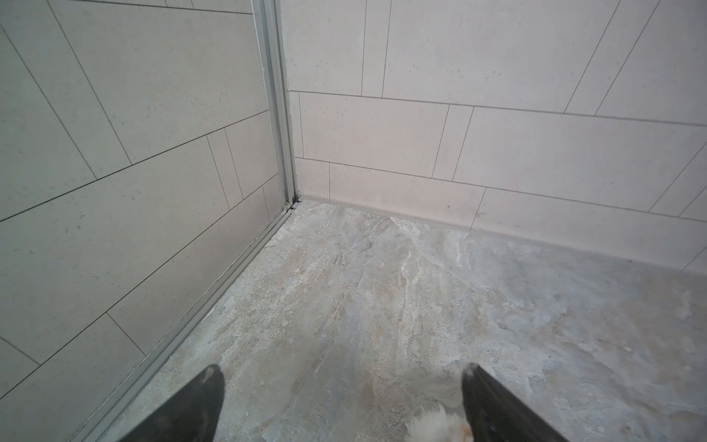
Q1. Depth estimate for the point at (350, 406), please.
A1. The camera is 24.9 cm from the point at (350, 406).

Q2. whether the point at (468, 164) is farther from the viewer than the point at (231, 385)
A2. yep

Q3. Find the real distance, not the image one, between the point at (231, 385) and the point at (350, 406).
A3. approx 12.7 cm

